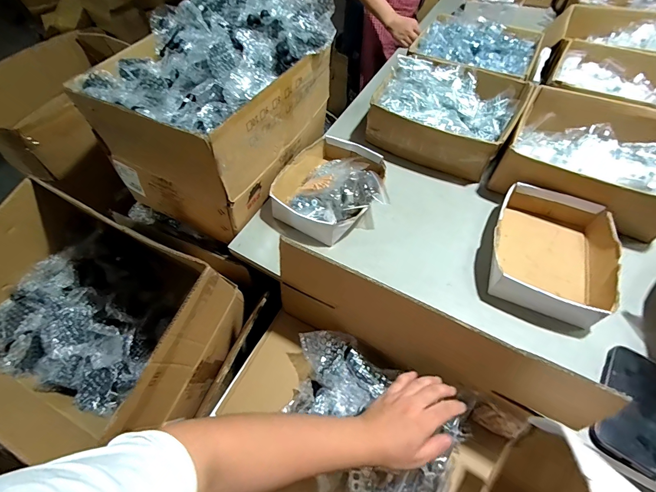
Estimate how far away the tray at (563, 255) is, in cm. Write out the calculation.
Endpoints: (493, 234), (620, 273)
Actual size ~ 24.6 cm
Apparent size = sqrt((620 - 493)**2 + (273 - 234)**2) = 133 px
Focal length ~ 340 px
Distance = focal length * actual size / apparent size = 340 * 24.6 / 133 = 62.9 cm
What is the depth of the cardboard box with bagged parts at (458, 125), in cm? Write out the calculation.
Endpoints: (376, 89), (509, 135)
Actual size ~ 35.3 cm
Apparent size = sqrt((509 - 376)**2 + (135 - 89)**2) = 141 px
Distance = focal length * actual size / apparent size = 340 * 35.3 / 141 = 85.1 cm
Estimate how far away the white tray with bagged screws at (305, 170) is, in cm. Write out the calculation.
Endpoints: (354, 142), (298, 230)
Actual size ~ 23.5 cm
Apparent size = sqrt((354 - 298)**2 + (230 - 142)**2) = 104 px
Distance = focal length * actual size / apparent size = 340 * 23.5 / 104 = 76.8 cm
